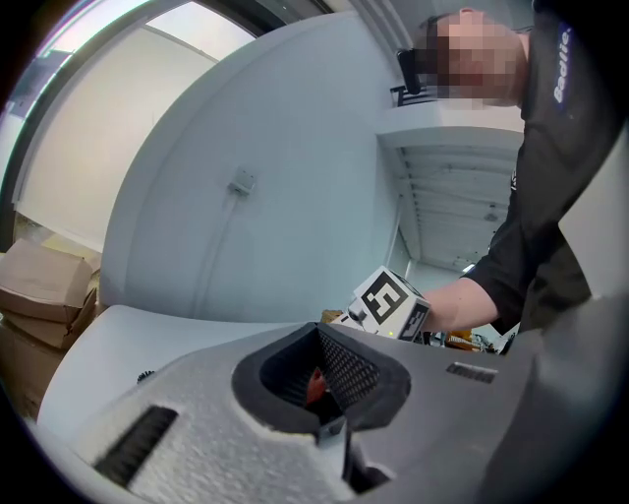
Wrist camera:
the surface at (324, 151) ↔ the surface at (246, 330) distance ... 94 centimetres.
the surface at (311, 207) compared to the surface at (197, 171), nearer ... The surface at (197, 171).
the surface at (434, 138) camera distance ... 89 centimetres.
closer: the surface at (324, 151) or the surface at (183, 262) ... The surface at (183, 262).
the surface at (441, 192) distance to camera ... 169 centimetres.
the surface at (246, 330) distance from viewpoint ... 45 centimetres.
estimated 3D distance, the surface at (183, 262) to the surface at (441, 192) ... 278 centimetres.
